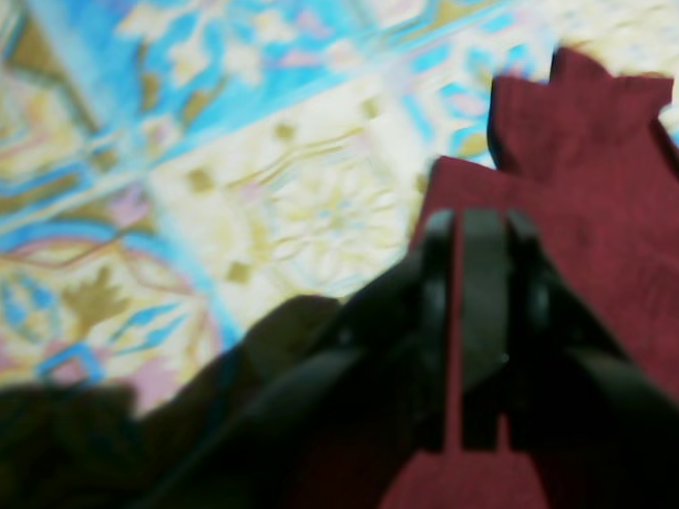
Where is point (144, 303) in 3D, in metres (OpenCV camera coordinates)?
(-0.057, 0.015, 0.189)

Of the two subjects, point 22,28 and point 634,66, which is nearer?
point 22,28

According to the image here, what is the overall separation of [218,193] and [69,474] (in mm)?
92

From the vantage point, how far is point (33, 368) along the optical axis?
180mm

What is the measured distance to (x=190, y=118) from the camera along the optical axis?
0.678 ft

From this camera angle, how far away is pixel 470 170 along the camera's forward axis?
0.705 feet

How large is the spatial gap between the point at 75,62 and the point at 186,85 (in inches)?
1.24

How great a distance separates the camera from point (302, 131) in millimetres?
213

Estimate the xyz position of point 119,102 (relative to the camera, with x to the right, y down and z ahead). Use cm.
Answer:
(-6.7, -4.8, 20.4)

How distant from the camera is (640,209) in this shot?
0.218 metres

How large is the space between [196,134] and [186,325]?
0.064 meters

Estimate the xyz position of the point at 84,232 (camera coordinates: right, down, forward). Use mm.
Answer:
(-73, -6, 191)

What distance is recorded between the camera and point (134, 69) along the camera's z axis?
207 millimetres

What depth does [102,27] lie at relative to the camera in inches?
8.24

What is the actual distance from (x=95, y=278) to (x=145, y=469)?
0.058 metres

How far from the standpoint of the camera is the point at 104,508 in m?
0.173

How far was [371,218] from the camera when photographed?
0.209 meters

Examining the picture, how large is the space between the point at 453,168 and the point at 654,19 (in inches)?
6.05

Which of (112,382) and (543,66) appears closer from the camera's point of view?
(112,382)

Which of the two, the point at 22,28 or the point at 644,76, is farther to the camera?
the point at 644,76

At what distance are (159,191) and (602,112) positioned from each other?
17.3 cm
